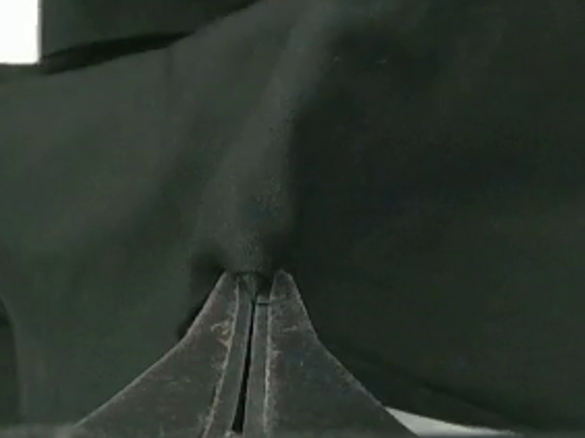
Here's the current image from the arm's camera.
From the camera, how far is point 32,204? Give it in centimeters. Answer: 35.5 cm
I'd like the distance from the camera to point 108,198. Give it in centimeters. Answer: 33.6 cm
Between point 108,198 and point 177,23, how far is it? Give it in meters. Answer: 0.158 m
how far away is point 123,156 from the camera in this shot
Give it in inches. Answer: 13.5 in
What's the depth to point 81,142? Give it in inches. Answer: 14.1 in
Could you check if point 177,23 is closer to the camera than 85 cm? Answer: Yes
